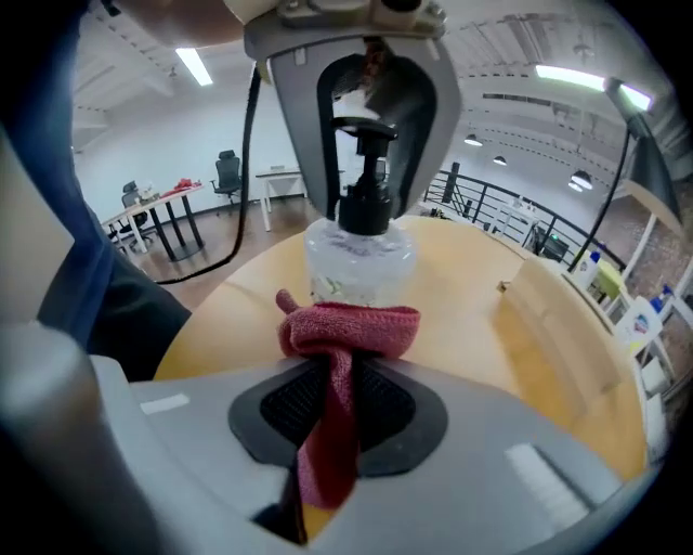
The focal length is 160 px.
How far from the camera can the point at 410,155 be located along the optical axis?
73 mm

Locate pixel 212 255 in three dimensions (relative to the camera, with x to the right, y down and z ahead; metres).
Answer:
(-1.552, -0.195, 1.619)

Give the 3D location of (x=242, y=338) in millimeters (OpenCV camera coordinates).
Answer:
(-110, 72, 151)

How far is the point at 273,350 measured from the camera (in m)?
0.146

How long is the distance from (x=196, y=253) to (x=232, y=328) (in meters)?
2.308

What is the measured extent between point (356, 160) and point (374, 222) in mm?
4065

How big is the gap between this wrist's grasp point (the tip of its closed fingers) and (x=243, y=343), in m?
0.109

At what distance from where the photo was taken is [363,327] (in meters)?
0.096

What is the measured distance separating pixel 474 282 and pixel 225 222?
3.257m

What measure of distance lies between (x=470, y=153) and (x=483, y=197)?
7.141ft

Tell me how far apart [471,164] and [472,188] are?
1455 mm

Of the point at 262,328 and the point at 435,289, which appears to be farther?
the point at 435,289

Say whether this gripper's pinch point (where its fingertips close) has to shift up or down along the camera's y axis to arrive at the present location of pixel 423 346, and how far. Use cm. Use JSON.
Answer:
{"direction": "down", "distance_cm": 2.7}

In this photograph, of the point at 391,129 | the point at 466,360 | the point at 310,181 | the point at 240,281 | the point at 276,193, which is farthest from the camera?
the point at 276,193

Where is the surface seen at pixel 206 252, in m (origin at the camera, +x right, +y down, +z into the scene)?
(-1.715, -0.246, 1.669)

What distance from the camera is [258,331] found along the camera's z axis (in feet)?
0.530

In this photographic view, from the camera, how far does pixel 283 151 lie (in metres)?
2.801

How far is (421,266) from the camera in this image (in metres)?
0.276

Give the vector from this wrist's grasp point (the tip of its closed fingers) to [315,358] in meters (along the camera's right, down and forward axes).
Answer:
(-0.011, 0.002, -0.011)

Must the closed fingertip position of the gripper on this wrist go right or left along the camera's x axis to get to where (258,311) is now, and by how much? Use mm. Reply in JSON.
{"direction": "left", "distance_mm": 97}

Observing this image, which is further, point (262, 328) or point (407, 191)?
point (262, 328)

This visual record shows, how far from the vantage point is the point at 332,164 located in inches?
3.02

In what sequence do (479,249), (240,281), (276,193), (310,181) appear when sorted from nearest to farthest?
(310,181) → (240,281) → (479,249) → (276,193)

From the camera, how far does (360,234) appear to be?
0.095 meters

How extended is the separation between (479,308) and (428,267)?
0.362ft

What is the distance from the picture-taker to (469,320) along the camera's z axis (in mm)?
182
